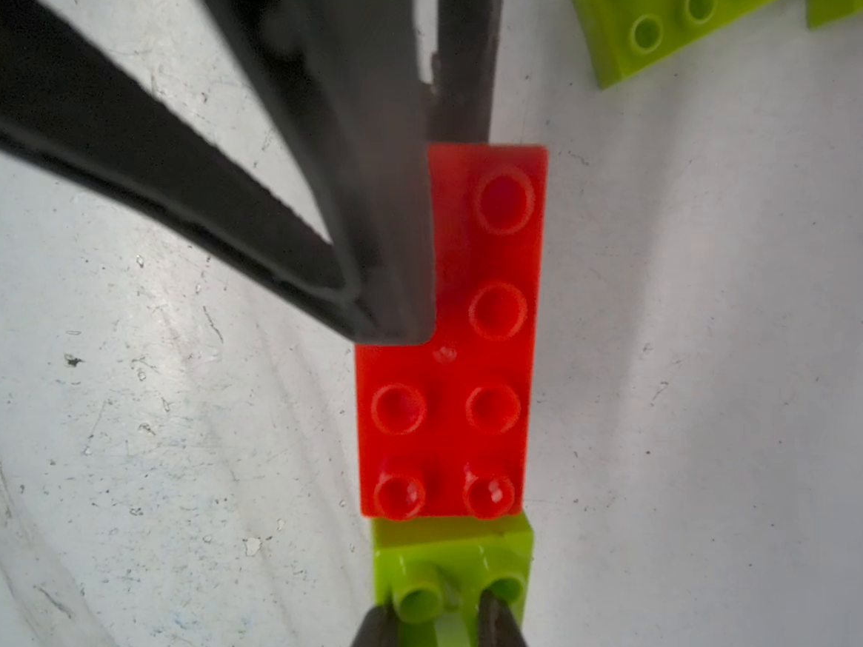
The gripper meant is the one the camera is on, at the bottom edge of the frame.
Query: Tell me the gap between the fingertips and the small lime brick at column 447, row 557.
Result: 1.4 cm
